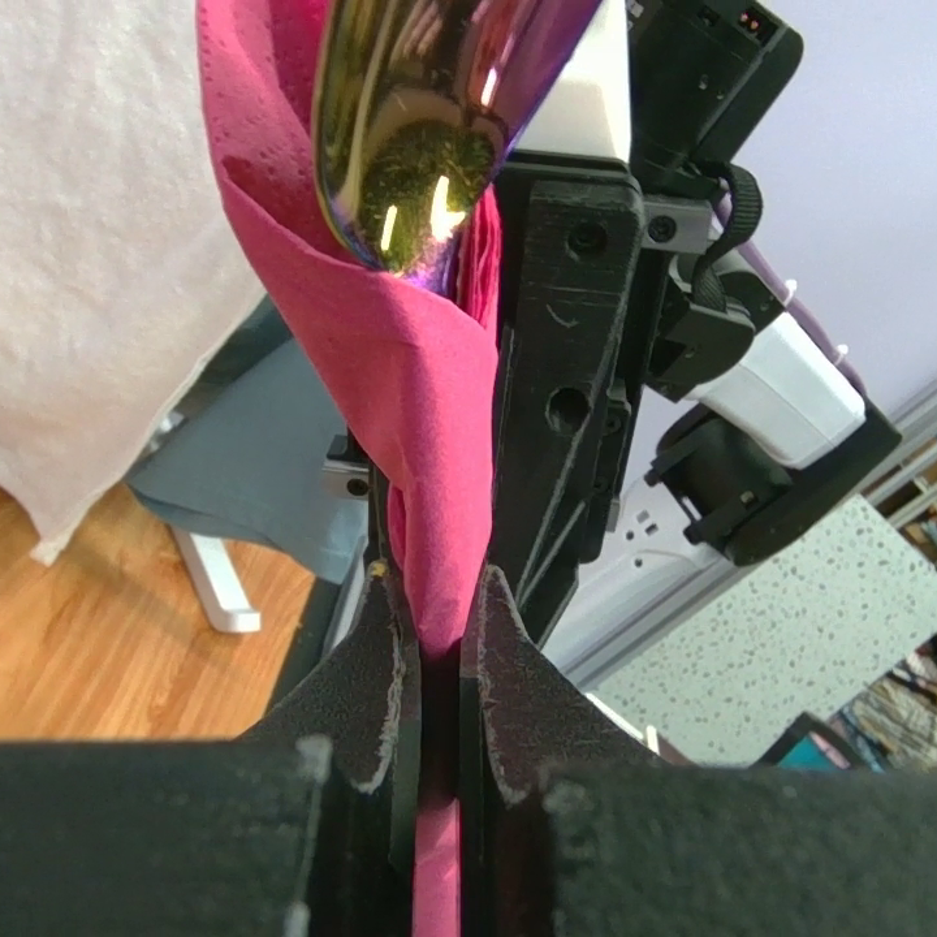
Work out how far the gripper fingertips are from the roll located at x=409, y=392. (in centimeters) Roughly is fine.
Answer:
Approximately 6 cm.
